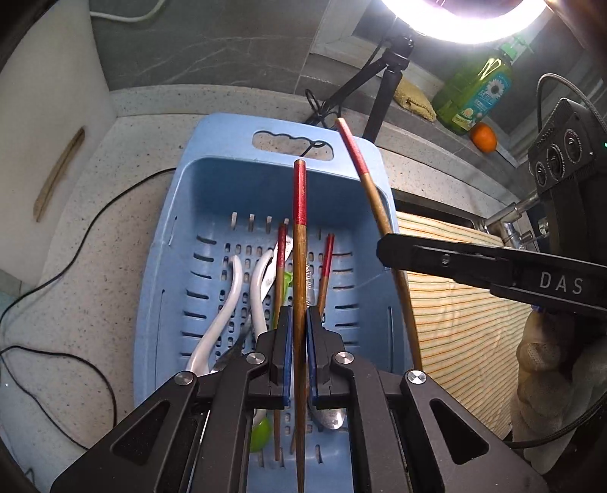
> How far off is the point at x=388, y=187 from whoever took this picture, in centimeters? Round it.
The point at x=388, y=187 lies at roughly 20 cm from the camera.
> Any idea how far the point at x=176, y=409 is from the red-tipped chopstick at x=299, y=234, in centimeters? Round it.
Between the point at x=176, y=409 and the red-tipped chopstick at x=299, y=234, the distance is 10 cm.
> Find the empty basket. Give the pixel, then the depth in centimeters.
I can't tell, because I don't see any empty basket.
> Where in the image can you see a striped cloth?
x=458, y=318
